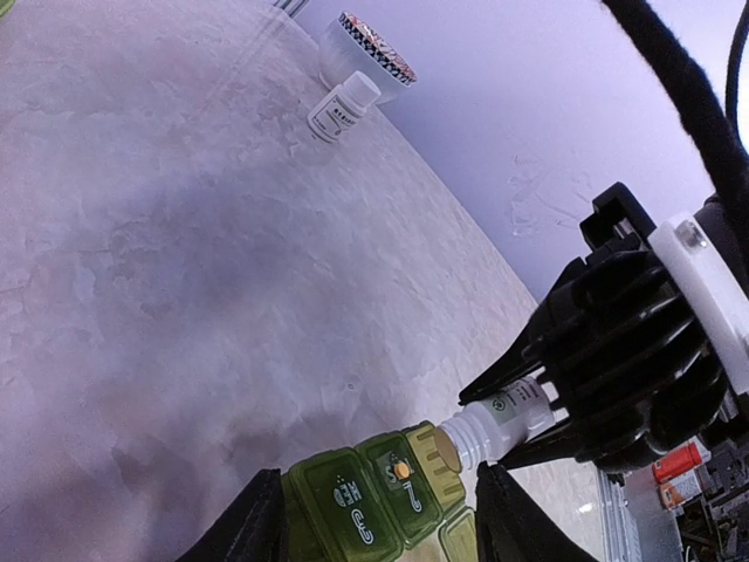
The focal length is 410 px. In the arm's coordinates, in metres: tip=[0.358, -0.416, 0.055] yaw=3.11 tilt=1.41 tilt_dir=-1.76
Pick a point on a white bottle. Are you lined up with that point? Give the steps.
White bottle: pixel (344, 105)
Where the gripper would land, going straight down: (380, 486)
Gap right in the picture ≈ -0.026 m
Gap up in the picture ≈ 0.286 m
Picture right, in the arm's axes = (cos(yaw), sin(yaw)) = (cos(3.11), sin(3.11)) = (-1.000, 0.032)
Picture up, in the arm's axes = (-sin(yaw), cos(yaw)) = (-0.032, -1.000)
Move = gap right * picture right + gap up * picture up = -0.026 * (-1.000, 0.032) + 0.286 * (-0.032, -1.000) = (0.017, -0.287) m
Goal = tip + move = (0.358, -0.416) + (0.017, -0.287) = (0.375, -0.703) m
Distance to move = sqrt(0.017^2 + (-0.287)^2) = 0.288 m
Lined up (within 0.02 m)? 0.288 >= 0.02, so no
